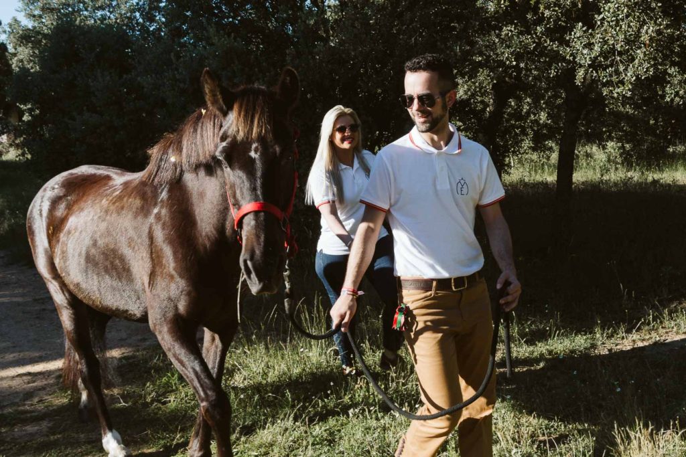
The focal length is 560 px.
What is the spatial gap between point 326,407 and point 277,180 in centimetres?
199

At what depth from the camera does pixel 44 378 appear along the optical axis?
512 cm

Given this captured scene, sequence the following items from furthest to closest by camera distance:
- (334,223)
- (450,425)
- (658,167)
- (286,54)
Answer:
(658,167)
(286,54)
(334,223)
(450,425)

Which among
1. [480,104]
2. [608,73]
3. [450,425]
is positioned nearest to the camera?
[450,425]

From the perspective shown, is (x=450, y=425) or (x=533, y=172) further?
(x=533, y=172)

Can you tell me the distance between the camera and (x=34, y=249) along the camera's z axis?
448 centimetres

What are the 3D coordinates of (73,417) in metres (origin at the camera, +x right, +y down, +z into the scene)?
(-2.09, 1.47, 4.36)

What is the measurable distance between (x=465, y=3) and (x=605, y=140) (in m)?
5.58

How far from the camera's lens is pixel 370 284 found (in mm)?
7125

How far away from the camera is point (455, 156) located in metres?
2.55

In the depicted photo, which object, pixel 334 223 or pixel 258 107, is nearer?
pixel 258 107

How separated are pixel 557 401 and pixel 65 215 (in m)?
3.76

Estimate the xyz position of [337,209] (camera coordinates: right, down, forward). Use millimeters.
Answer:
(-42, -138, 4117)

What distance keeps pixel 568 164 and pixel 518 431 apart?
17.5 feet

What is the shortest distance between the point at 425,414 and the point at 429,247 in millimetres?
750

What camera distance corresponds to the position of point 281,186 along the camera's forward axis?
2750 mm

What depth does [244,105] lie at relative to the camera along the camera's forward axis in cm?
275

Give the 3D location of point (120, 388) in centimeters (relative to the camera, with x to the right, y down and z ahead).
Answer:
(-190, 136, 478)

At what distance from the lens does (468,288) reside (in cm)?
255

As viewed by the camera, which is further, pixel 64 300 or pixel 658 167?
pixel 658 167

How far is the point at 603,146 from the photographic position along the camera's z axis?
1232 centimetres

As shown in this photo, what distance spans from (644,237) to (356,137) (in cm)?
541

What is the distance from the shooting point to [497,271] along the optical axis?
694 centimetres
